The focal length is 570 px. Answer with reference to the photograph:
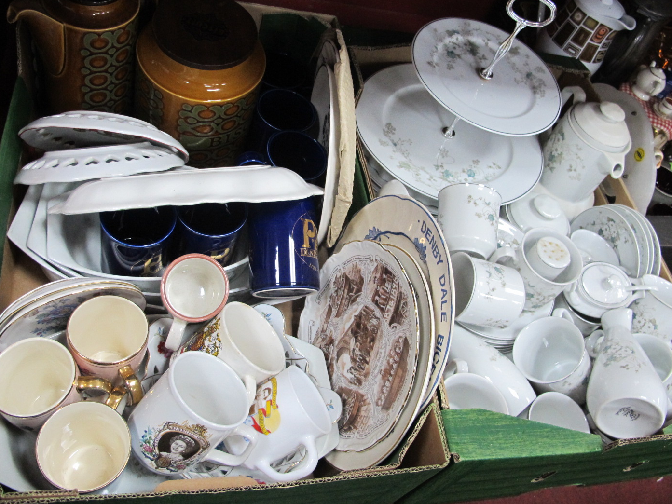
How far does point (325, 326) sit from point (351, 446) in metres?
0.17

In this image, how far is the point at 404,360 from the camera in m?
0.69

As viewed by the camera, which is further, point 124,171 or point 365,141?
point 365,141

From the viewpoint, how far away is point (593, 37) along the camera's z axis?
1111 millimetres

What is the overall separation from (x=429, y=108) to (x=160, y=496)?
2.50 ft

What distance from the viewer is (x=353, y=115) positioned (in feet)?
2.33

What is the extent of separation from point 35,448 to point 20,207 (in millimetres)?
295

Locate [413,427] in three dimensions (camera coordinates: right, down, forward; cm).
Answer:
(9, 21, 69)

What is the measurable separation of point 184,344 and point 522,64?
681 mm

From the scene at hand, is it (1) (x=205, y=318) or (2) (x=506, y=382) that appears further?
(2) (x=506, y=382)

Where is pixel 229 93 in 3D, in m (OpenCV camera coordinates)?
(-0.14, -0.21, 0.74)

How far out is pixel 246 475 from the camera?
0.67 meters

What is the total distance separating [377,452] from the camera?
686 millimetres

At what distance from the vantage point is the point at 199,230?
791 mm

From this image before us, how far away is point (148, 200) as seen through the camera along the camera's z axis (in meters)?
0.59

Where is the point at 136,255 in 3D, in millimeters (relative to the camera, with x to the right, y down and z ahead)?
(-247, 5, 696)

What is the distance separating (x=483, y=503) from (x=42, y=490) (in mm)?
787

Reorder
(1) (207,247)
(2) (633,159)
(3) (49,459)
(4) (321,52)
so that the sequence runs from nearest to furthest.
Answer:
1. (3) (49,459)
2. (1) (207,247)
3. (4) (321,52)
4. (2) (633,159)

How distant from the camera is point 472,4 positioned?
3.98 feet

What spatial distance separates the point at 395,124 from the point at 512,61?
21 centimetres

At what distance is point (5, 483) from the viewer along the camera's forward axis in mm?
559

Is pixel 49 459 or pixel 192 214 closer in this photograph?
pixel 49 459

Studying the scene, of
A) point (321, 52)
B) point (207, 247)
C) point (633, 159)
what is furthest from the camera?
point (633, 159)
